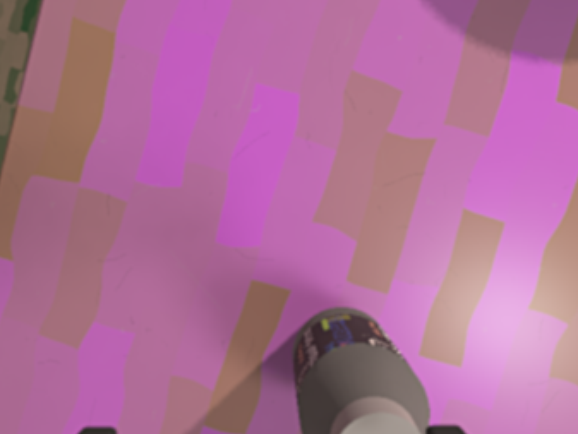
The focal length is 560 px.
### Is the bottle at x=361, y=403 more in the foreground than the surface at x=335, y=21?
Yes

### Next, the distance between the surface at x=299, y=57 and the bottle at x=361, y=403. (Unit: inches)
6.5in

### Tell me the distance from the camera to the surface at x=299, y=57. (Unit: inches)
10.8in

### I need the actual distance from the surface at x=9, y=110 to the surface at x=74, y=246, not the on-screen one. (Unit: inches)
36.8in

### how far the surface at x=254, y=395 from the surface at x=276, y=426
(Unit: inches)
0.8in

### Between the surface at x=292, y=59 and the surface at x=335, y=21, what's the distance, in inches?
1.1in

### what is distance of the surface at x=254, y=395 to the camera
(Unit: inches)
11.2in

